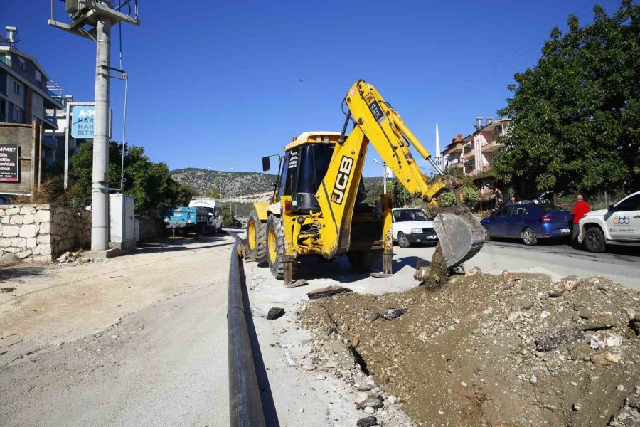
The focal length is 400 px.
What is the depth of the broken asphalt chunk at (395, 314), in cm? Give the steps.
Opposite edges: (381, 316), (406, 310)
Real size ≈ 32.1 cm
Apparent size = √((406 − 381)² + (316 − 310)²) = 26 px
Distance from the camera = focal length × real size / apparent size = 400 × 32.1 / 26 = 493.8 cm
